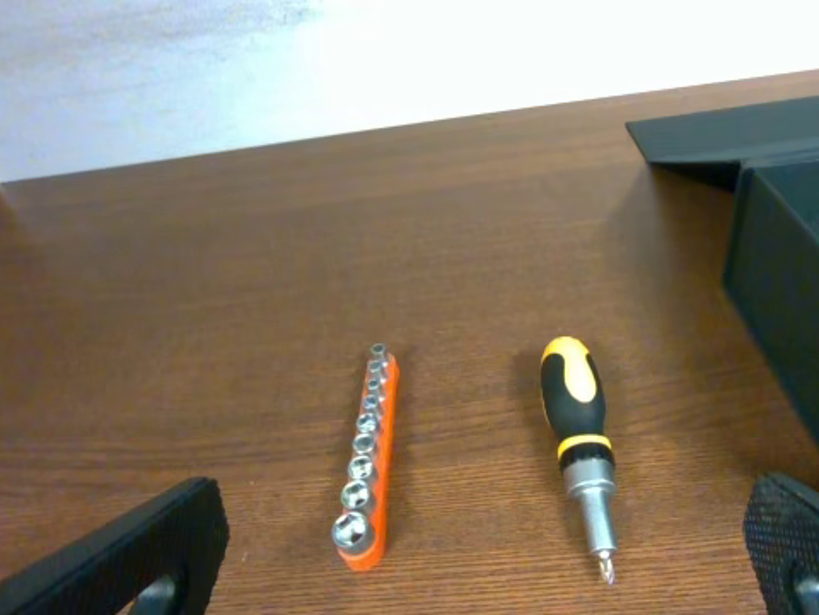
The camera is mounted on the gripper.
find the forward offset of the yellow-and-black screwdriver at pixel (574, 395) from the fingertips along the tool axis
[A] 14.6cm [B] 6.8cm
[A] 14.6cm
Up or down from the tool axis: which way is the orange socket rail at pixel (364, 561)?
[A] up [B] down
[B] down
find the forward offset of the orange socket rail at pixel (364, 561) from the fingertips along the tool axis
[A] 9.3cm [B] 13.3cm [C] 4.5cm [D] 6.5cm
[A] 9.3cm
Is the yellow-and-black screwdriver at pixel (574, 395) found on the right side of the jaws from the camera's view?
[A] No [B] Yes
[B] Yes
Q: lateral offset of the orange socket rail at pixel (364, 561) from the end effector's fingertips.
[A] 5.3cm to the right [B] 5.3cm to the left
[B] 5.3cm to the left
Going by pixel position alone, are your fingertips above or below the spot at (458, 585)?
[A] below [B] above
[B] above
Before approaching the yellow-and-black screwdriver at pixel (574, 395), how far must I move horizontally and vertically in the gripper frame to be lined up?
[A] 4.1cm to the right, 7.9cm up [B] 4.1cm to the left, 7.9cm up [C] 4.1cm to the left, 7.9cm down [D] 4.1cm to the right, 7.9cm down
[D] 4.1cm to the right, 7.9cm down
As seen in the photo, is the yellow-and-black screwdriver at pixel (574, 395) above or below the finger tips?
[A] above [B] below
[A] above
